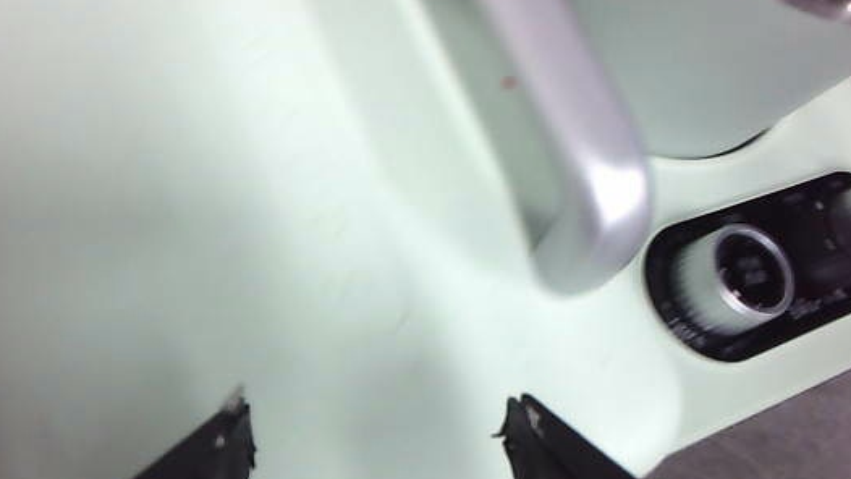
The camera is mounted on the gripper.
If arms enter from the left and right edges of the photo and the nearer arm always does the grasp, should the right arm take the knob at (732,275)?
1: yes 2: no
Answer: 1: yes
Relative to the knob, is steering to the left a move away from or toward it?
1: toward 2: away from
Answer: 2: away from
